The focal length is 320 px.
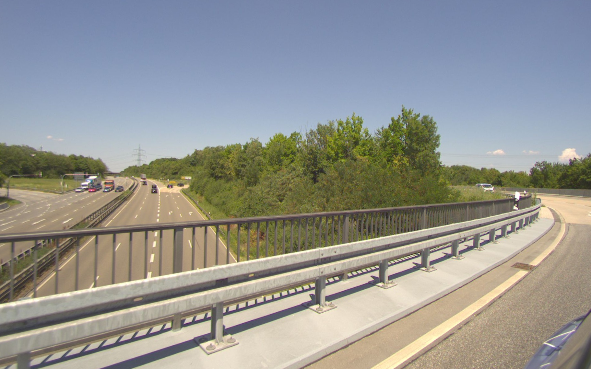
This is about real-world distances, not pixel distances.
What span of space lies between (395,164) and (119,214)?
4855cm

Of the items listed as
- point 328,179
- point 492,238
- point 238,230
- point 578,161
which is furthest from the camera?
point 578,161

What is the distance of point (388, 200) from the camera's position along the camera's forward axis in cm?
2695

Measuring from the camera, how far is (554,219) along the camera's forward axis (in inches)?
564

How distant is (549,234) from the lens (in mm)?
10364

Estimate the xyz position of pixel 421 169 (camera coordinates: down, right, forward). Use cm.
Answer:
(-137, 1167, 2981)

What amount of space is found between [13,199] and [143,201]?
29.6 metres

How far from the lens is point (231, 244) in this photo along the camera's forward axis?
3633 centimetres

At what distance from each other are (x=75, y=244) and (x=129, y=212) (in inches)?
1061

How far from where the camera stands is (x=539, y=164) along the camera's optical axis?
78.6m

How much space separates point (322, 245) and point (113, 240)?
81.8ft

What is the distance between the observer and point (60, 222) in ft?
154

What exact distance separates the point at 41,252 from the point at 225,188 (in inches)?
1803

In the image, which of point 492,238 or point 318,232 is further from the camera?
point 318,232

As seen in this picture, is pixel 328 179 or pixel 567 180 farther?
pixel 567 180

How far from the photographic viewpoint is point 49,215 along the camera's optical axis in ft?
174

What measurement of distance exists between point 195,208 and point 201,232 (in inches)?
1135

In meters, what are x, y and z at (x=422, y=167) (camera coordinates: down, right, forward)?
(-1.55, 11.75, 29.71)

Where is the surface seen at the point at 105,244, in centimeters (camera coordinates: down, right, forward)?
(634, -2075, 3526)

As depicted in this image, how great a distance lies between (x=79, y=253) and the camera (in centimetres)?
3141

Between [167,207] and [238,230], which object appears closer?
[238,230]

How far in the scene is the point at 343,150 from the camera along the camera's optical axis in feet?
150

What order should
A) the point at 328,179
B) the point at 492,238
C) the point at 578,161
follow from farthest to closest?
the point at 578,161, the point at 328,179, the point at 492,238
